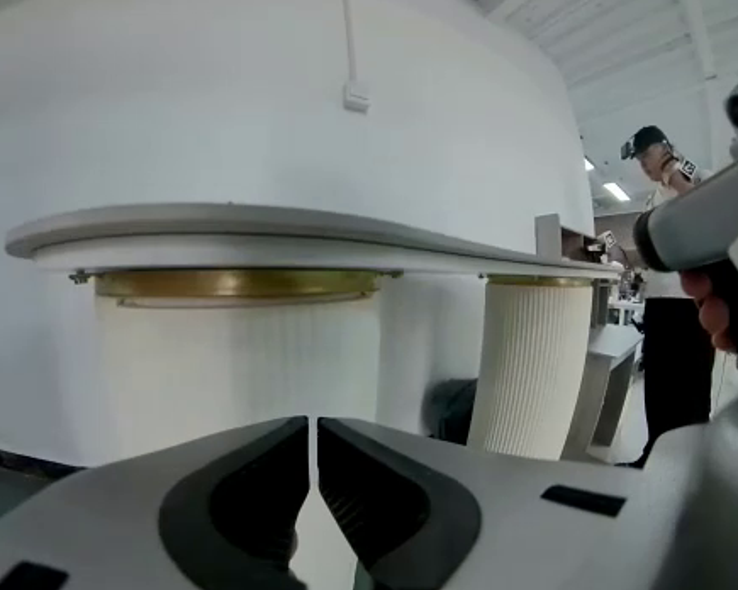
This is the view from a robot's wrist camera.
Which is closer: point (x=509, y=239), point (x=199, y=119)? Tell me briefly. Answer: Point (x=199, y=119).
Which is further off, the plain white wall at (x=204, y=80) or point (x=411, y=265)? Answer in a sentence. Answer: The plain white wall at (x=204, y=80) is farther.
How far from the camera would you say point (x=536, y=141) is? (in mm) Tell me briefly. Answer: Roughly 1267 mm from the viewpoint.
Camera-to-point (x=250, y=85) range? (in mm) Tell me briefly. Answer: 608 mm.
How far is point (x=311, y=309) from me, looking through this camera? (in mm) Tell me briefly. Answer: Roughly 201 mm from the viewpoint.
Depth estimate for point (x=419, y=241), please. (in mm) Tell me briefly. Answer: 182 mm from the camera.
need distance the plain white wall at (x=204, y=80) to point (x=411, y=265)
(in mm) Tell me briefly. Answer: About 897 mm apart.
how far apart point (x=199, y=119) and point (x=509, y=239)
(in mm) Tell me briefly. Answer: Approximately 1291 mm.
